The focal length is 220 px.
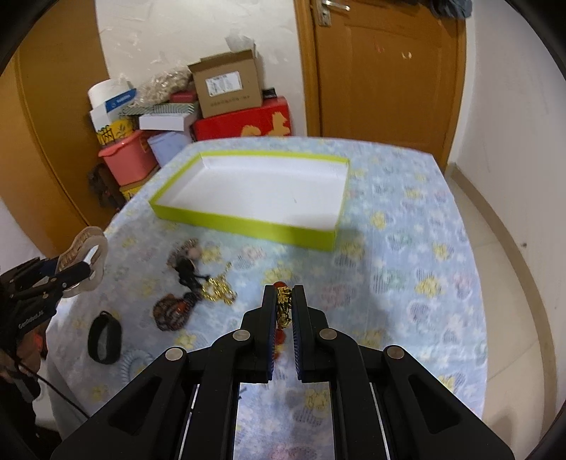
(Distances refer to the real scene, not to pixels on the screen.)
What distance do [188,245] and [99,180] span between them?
2.709ft

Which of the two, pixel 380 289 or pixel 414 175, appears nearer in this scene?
pixel 380 289

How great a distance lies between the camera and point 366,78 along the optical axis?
722 millimetres

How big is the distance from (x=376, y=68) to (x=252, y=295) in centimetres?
103.8

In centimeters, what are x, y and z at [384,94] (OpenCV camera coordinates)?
(48.2, -67.3, 77.6)

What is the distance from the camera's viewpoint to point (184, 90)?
0.646 meters

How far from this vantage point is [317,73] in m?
0.737

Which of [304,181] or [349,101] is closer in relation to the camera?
[304,181]

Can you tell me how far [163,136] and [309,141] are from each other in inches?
23.96

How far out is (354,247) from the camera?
0.230 m

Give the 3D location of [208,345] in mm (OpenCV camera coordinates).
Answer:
(-67, 100, 176)

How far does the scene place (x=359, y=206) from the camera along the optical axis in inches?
10.70

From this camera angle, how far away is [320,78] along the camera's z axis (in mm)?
741

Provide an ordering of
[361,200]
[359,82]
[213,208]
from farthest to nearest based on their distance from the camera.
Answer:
1. [359,82]
2. [213,208]
3. [361,200]

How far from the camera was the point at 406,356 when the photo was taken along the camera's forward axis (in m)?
0.054

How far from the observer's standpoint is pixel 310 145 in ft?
1.315

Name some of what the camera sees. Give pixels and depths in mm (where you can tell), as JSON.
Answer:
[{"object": "black band", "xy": [105, 341]}, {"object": "gold charm", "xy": [284, 306], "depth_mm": 124}, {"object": "table", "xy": [248, 225], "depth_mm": 240}, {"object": "pale blue flowered cloth", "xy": [407, 248], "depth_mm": 220}]

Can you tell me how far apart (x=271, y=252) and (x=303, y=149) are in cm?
24.6
